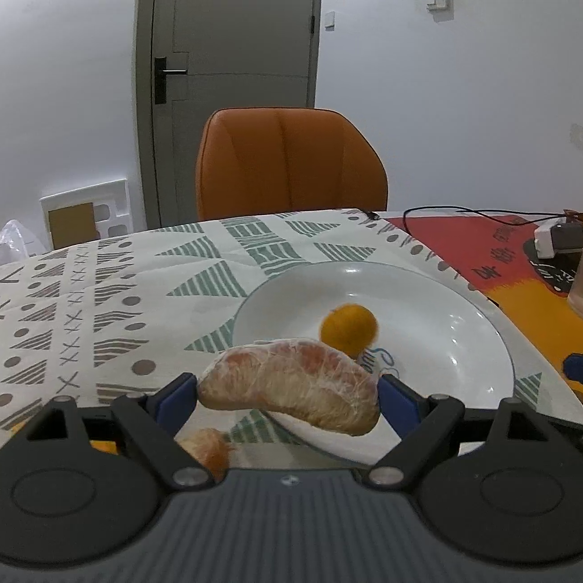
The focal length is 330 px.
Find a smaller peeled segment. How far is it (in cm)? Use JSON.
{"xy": [306, 379], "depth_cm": 14.4}
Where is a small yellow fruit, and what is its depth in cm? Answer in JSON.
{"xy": [348, 328], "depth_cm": 22.9}
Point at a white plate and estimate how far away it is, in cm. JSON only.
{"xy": [435, 341], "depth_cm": 26.3}
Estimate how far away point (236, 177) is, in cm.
63.9
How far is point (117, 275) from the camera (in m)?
0.334
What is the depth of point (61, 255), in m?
0.374
